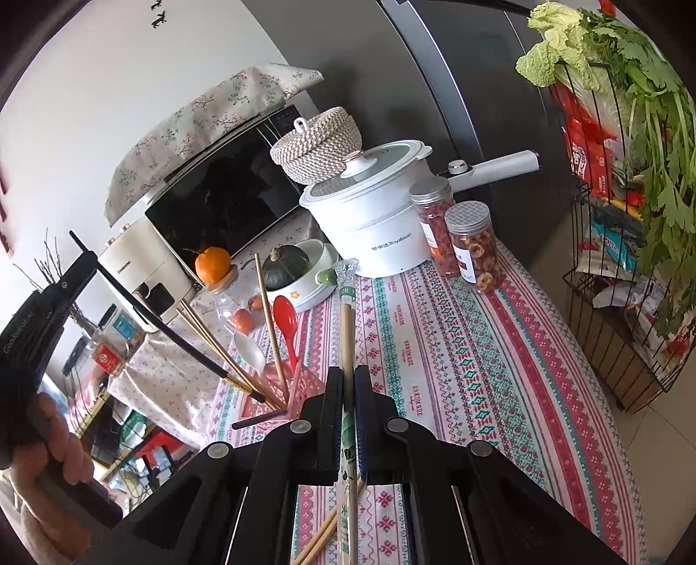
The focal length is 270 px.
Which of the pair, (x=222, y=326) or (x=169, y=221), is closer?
(x=169, y=221)

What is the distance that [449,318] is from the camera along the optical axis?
1.128 ft

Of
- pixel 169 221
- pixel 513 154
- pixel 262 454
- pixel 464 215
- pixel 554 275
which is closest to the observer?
pixel 262 454

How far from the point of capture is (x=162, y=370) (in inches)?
25.52

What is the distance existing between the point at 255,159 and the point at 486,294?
22.07 inches

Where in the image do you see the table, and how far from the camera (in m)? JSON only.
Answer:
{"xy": [500, 369], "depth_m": 0.258}

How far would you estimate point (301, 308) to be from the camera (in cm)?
48.7

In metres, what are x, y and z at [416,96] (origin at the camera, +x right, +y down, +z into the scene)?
(0.142, -0.445, 0.429)

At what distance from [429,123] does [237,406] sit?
682 mm

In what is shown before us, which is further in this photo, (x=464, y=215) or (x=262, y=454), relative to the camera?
(x=464, y=215)

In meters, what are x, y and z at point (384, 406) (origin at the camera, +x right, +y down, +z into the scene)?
(0.012, 0.036, 0.090)

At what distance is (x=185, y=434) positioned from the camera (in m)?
0.70

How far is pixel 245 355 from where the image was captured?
0.29 metres

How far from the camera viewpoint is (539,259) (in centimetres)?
67.4

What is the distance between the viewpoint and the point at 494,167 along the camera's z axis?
36.4cm

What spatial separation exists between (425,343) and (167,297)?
65.7 cm

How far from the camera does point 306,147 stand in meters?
0.37

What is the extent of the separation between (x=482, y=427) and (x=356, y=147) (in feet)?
1.52
